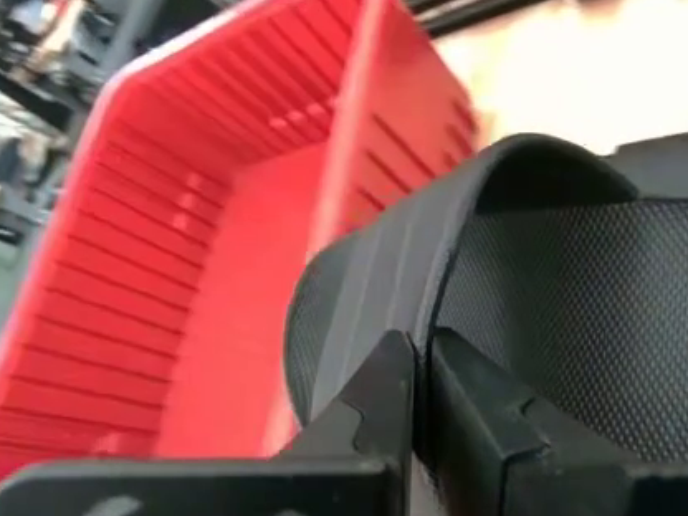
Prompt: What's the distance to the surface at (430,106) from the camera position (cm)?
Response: 46.9 centimetres

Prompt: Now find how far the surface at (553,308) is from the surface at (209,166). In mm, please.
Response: 681 millimetres

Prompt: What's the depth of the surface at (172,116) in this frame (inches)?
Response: 27.7 inches

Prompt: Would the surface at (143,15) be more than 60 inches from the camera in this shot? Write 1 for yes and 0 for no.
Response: 1

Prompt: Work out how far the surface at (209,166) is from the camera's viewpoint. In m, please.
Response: 0.765 metres

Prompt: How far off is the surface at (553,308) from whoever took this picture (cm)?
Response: 14.6 centimetres

